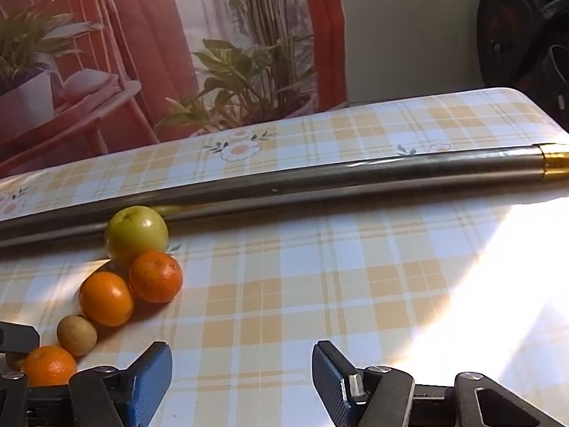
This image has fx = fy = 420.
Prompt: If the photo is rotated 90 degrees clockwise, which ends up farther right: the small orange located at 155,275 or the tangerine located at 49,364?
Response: the small orange

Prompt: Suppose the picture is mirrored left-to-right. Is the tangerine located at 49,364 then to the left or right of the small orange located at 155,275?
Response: right

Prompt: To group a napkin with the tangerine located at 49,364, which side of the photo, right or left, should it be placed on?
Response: left

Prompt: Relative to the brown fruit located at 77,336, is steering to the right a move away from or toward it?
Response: away from

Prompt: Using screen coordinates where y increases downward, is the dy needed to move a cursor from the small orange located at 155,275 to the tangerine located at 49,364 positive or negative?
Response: positive

